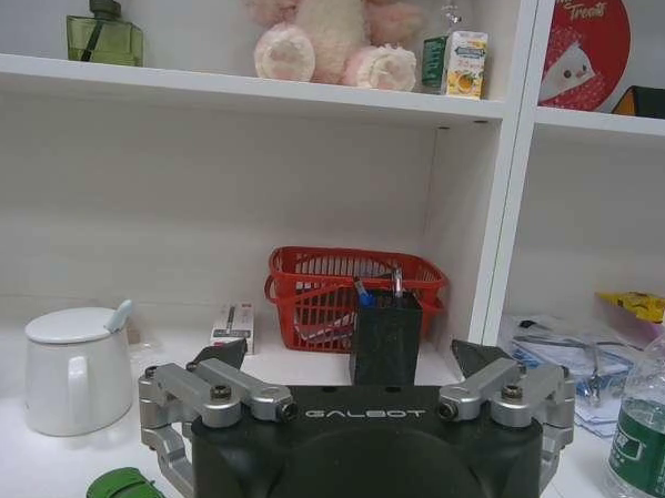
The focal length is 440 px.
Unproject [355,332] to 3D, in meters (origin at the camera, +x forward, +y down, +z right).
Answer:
(0.505, 0.097, 0.027)

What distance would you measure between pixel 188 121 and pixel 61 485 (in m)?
0.515

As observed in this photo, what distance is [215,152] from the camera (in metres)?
0.691

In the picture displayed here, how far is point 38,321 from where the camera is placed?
405mm

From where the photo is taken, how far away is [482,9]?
552mm

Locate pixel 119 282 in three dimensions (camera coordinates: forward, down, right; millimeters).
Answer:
(725, 56, -358)

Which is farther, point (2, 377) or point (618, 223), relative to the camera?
point (618, 223)

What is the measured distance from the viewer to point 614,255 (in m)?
0.790

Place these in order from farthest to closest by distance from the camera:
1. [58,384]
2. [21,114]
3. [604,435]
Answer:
[21,114] > [604,435] > [58,384]

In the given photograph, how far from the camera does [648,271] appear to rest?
2.632ft

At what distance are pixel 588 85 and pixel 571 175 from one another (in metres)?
0.161

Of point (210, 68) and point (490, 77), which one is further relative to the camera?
point (210, 68)

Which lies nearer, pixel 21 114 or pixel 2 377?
pixel 2 377

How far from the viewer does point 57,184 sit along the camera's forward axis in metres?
0.683

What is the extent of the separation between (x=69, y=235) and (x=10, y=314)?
14.4cm

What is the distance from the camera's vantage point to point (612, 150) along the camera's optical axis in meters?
0.746

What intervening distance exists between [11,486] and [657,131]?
721 millimetres

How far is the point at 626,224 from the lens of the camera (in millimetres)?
778

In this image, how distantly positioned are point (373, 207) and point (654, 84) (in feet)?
1.702

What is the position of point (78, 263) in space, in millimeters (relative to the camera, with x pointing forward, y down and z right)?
(713, 24, -422)

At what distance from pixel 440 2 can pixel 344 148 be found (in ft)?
0.806

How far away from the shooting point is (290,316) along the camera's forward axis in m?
0.587

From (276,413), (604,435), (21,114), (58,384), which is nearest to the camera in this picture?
(276,413)
